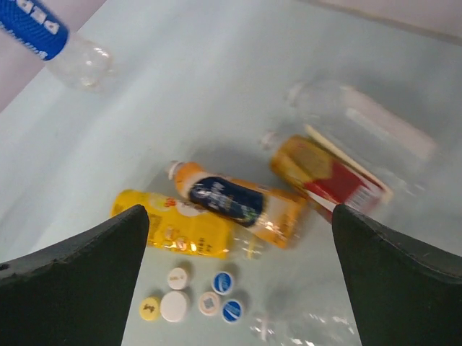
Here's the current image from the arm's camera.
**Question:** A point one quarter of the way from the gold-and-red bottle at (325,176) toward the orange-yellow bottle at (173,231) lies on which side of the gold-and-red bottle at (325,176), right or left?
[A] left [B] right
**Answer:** [A] left

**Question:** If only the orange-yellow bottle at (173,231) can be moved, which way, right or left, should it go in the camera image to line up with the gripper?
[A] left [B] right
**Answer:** [B] right

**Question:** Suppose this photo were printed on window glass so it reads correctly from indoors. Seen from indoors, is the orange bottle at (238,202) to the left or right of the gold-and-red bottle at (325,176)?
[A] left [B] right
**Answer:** [A] left

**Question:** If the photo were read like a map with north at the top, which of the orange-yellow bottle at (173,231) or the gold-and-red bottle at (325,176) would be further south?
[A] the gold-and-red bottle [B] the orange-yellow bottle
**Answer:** [B] the orange-yellow bottle

